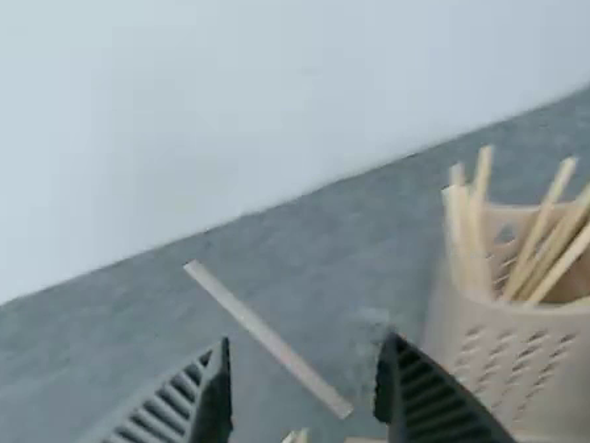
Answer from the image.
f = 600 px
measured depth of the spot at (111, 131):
0.470 metres
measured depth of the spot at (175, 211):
0.450 metres
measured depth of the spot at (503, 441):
0.093 metres
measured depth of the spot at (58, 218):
0.424 metres
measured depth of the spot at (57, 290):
0.392 metres
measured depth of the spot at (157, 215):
0.442 metres
